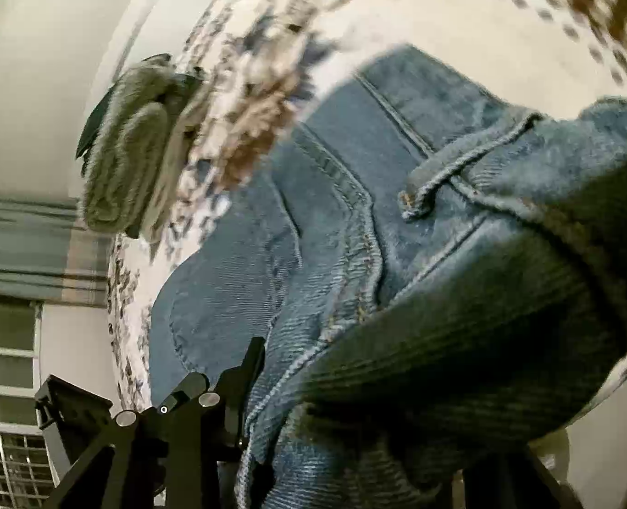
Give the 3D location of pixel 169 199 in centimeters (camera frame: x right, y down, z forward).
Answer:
(-26.0, -10.2, 45.3)

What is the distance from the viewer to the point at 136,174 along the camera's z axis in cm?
41.6

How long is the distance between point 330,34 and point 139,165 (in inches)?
15.20

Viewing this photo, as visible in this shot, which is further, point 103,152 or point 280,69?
point 103,152

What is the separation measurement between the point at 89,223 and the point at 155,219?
14.7 centimetres

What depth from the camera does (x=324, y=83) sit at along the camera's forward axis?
0.197 metres

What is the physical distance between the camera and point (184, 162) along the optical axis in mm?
418

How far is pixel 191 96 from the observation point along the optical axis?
398 millimetres

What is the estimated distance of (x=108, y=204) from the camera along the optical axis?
425mm

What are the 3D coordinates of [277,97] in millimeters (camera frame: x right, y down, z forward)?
(-34, -153, 241)

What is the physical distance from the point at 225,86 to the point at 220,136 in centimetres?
9.3

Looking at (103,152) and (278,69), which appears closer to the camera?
(278,69)

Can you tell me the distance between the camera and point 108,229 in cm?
45.9

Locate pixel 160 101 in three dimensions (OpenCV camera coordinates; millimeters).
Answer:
(-256, -264, 373)

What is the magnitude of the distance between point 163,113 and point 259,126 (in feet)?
0.826

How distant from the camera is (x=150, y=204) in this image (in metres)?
0.475

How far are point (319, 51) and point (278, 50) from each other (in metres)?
0.080

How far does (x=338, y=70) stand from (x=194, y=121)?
12.39 inches

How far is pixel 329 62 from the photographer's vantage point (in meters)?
0.196

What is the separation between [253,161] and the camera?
0.257m
